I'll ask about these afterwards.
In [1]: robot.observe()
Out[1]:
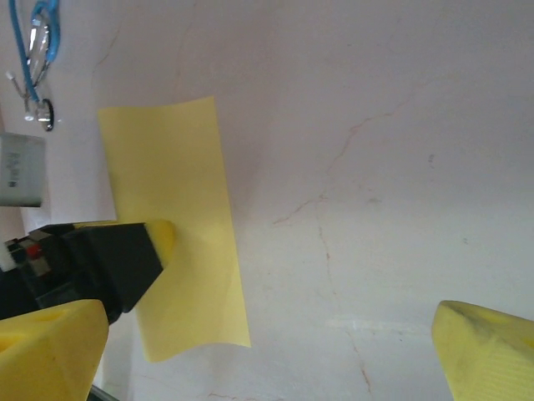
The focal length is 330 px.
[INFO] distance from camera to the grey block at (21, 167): 7.4in
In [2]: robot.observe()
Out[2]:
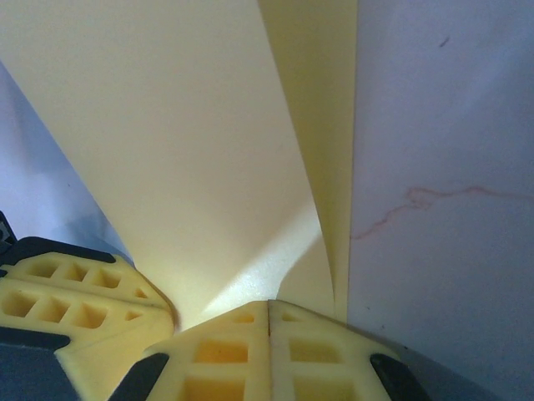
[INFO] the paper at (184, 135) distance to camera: 3.5in
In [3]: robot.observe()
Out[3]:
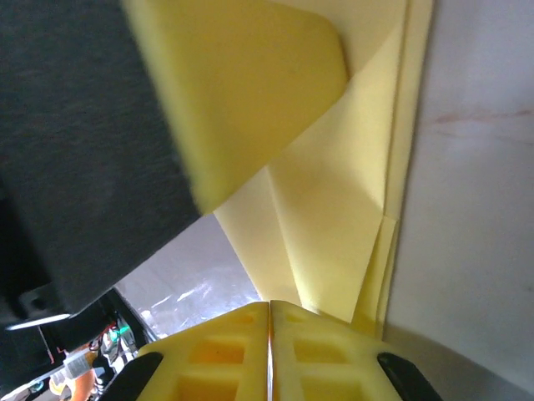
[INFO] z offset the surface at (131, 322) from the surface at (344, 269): 10.6in
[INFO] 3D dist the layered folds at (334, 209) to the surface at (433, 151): 1.1in
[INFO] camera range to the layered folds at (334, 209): 3.3in
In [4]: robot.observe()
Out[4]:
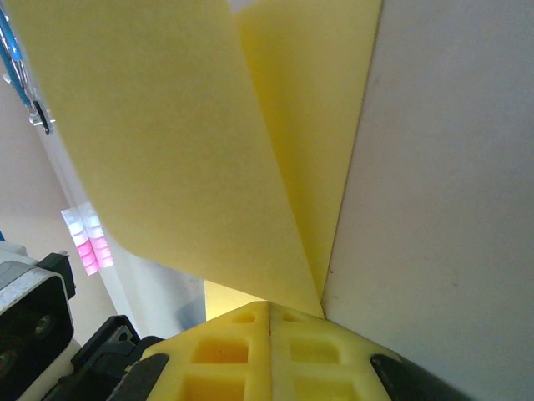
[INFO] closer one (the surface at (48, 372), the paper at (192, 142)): The paper at (192, 142)
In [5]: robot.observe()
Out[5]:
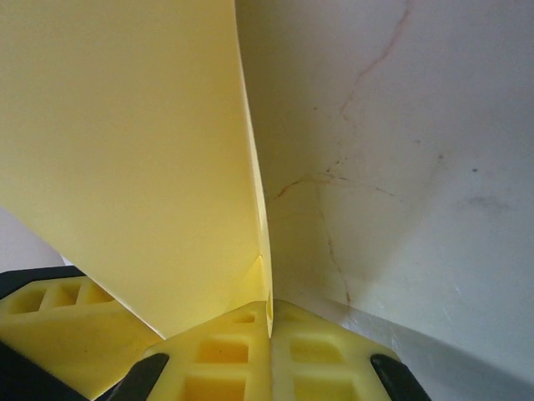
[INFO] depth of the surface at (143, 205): 3.8in
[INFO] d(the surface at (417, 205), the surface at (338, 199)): 0.7in
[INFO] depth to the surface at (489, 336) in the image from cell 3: 2.5in
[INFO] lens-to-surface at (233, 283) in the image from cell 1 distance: 10.2in
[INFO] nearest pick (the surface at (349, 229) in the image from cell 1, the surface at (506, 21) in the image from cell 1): The surface at (506, 21) in the image from cell 1
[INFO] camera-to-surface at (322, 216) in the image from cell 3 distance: 3.4in
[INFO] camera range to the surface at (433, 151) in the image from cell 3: 2.4in
